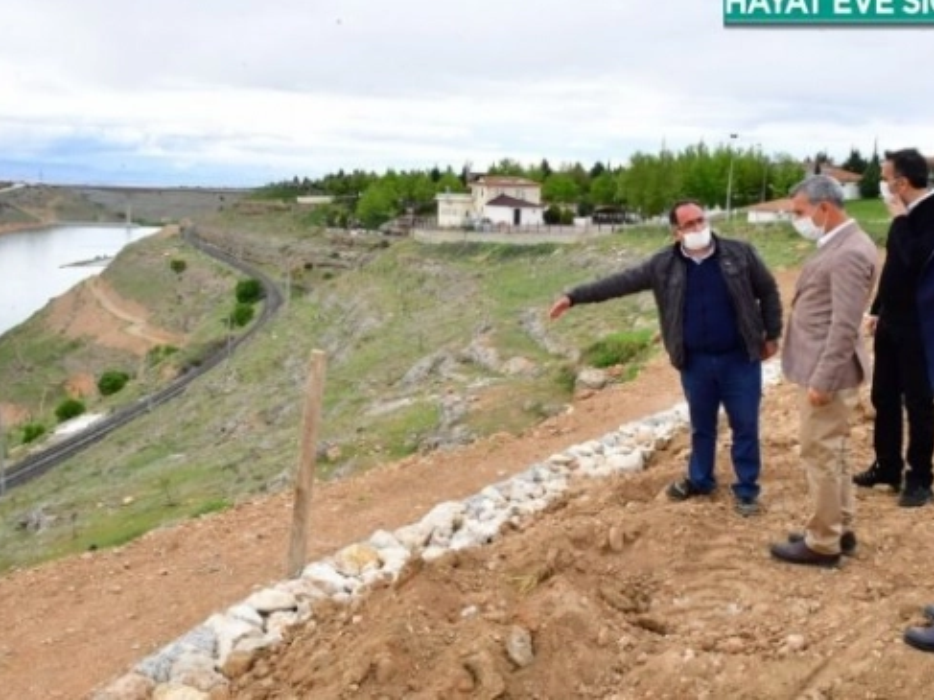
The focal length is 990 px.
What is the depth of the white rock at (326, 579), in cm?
628.9
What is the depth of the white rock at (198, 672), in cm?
534.4
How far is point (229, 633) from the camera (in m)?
5.641
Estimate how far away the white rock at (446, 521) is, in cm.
727.0
